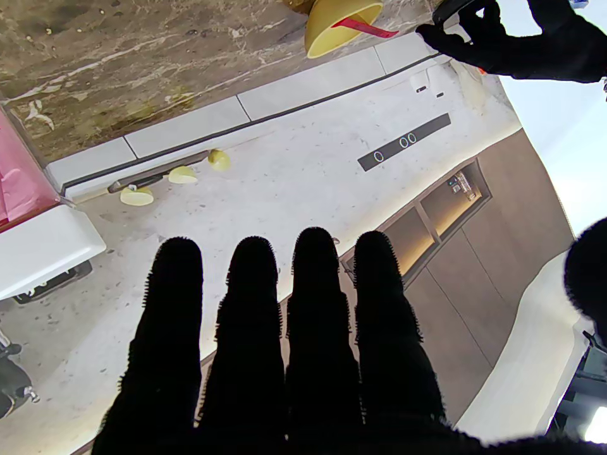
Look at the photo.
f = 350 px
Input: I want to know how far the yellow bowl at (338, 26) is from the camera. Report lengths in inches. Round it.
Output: I'd estimate 15 in.
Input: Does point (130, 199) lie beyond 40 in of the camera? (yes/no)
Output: No
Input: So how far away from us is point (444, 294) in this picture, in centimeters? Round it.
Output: Estimated at 83 cm.
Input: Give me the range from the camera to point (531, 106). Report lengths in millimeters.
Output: Around 1016 mm.
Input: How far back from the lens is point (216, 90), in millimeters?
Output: Point (216, 90) sits about 499 mm away.
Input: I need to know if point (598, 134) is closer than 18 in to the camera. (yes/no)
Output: No
